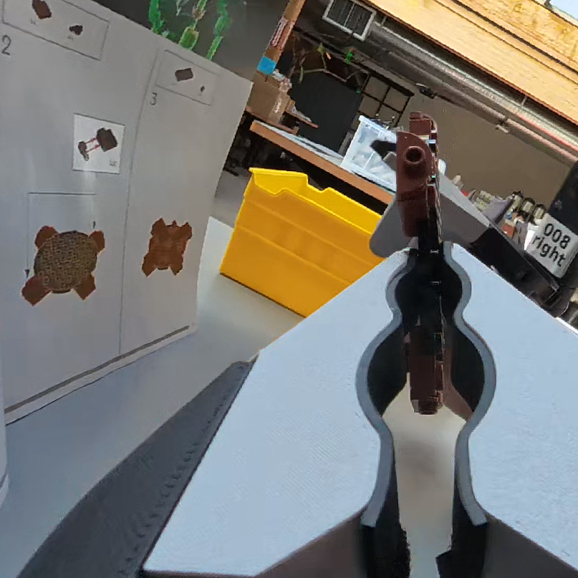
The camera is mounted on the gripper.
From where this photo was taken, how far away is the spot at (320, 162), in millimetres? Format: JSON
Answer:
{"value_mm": 1737}
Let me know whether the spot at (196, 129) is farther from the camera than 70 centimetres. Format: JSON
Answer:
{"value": false}
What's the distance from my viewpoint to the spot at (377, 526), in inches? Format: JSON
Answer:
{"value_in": 2.7}
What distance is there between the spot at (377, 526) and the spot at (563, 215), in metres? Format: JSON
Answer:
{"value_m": 0.341}
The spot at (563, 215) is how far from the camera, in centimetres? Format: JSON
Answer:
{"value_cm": 35.2}
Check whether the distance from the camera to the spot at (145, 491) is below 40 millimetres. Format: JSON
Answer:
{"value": false}
